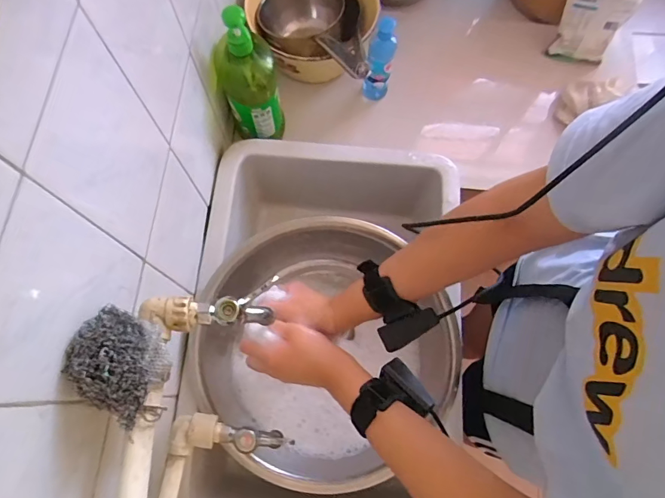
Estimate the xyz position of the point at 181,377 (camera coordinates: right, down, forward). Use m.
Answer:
(-0.223, 0.191, 0.594)

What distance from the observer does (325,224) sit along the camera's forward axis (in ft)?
1.99

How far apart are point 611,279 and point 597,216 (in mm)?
48

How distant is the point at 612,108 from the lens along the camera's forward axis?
322mm

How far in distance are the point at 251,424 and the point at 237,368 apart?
0.291ft

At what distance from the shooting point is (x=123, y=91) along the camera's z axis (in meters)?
0.39

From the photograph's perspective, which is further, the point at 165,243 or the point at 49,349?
the point at 165,243

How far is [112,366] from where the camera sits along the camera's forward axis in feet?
1.05

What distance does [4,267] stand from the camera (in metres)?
0.26

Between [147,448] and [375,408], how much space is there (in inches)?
8.65

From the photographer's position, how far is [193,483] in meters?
0.56

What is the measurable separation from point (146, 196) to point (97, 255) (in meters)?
0.11

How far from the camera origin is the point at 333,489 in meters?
0.57

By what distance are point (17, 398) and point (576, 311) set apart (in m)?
0.45

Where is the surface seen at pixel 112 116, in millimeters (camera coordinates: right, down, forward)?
(-206, -124, 378)

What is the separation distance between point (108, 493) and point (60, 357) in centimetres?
18.2

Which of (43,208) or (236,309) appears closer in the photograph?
(43,208)

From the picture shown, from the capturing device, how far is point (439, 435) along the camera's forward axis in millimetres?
401

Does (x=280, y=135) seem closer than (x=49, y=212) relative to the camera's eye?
No

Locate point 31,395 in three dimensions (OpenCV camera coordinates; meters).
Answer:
(-0.224, 0.109, 0.295)

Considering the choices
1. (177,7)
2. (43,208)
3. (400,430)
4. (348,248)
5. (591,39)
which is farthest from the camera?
(591,39)

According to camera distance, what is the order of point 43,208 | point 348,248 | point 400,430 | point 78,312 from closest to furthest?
point 43,208
point 78,312
point 400,430
point 348,248

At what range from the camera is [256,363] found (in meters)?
0.49
